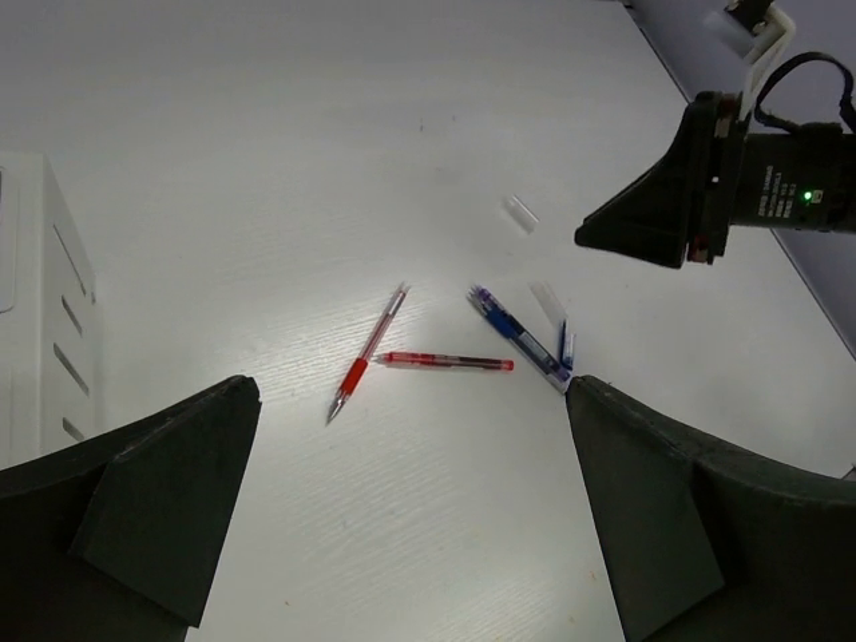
- What is the lateral distance, with direction, from the gripper tips to the red pen at pixel (349, 384)? Answer in a sentence.
- The side-to-side move that centers the gripper on the red pen at pixel (349, 384) is 5.5 centimeters to the left.
- Is the blue pen at pixel (479, 297) leftward or rightward of the gripper? Answer in a sentence.
- The blue pen at pixel (479, 297) lies to the gripper's right.
- Would the gripper still be short of the red pen at pixel (349, 384) after advancing 30 centimeters in the direction it points?
- no
